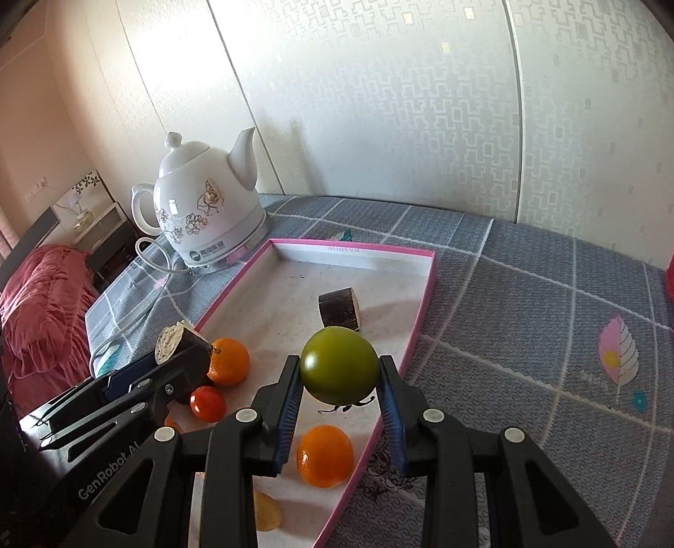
Which has more distance from the camera: the green tomato at pixel (338, 364) or the spot at pixel (547, 341)?
(a) the spot at pixel (547, 341) (b) the green tomato at pixel (338, 364)
Answer: a
the depth at the spot at pixel (558, 336)?
(a) 15.9 centimetres (b) 4.8 centimetres (c) 2.7 centimetres (d) 8.7 centimetres
Answer: a
Which of the spot at pixel (205, 442) and the red tomato at pixel (207, 403) is at the greater distance from the camera?
(a) the red tomato at pixel (207, 403) (b) the spot at pixel (205, 442)
Answer: a
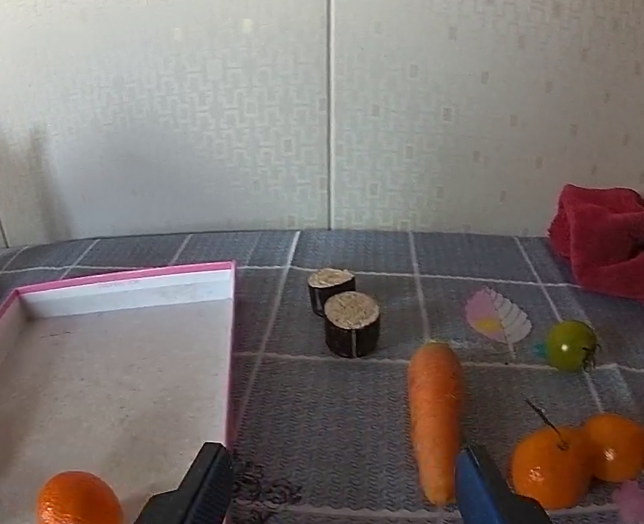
Which has more distance from the camera: the spot at pixel (437, 299) or the spot at pixel (439, 361)?
(a) the spot at pixel (439, 361) (b) the spot at pixel (437, 299)
Answer: b
the depth at the spot at pixel (162, 280)?
(a) 67.1 centimetres (b) 31.9 centimetres (c) 15.2 centimetres
Answer: b
Which of the spot at pixel (241, 366) and the spot at pixel (246, 216) is at the greater distance from the camera?
(a) the spot at pixel (246, 216) (b) the spot at pixel (241, 366)
Answer: a
